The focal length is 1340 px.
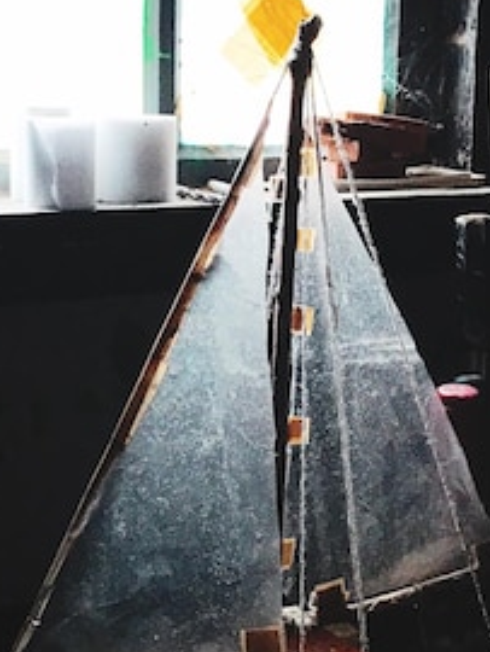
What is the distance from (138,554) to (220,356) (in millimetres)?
254

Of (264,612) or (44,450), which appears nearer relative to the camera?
(264,612)

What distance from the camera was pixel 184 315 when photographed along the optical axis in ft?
5.29

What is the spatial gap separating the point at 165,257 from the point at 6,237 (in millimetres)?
291

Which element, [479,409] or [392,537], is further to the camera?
[479,409]

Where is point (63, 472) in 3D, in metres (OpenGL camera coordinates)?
(-0.30, -0.24, -2.24)

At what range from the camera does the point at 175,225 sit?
226cm

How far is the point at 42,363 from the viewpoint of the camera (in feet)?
7.23

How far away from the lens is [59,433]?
223cm

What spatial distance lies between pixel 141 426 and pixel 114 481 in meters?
0.07

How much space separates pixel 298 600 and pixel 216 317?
0.45 m

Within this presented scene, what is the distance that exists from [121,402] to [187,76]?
2.01 ft

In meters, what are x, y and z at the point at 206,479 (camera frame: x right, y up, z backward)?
(-0.05, -0.18, -1.62)

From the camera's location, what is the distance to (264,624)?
1649 mm

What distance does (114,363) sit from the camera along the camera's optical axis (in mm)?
2250

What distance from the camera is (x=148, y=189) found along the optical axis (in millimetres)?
2257

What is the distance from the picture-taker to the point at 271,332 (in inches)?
66.4

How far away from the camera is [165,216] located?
2240 mm

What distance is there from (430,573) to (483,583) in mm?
602

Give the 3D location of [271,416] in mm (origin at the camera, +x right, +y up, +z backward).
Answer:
(32, -108, -1623)
